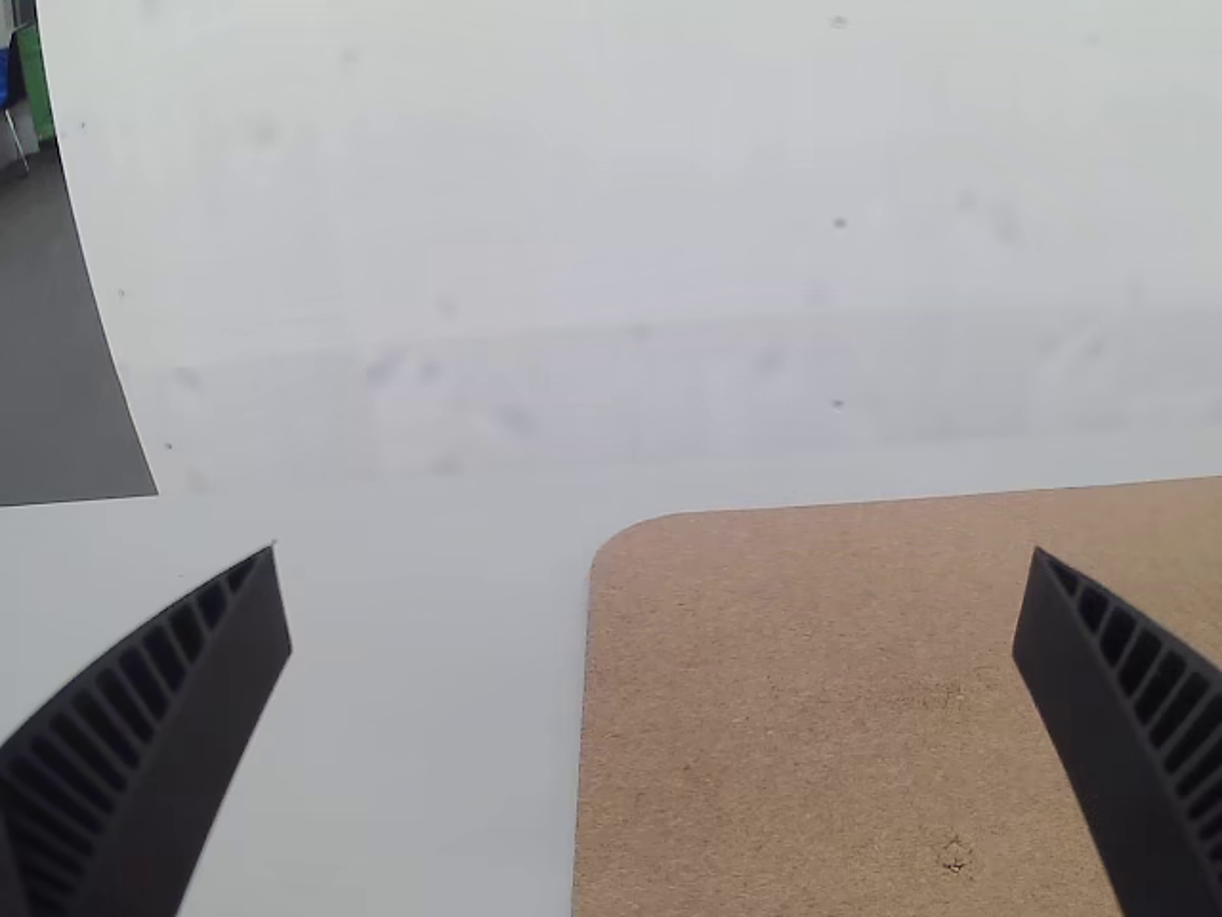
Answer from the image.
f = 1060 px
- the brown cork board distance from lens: 36cm.
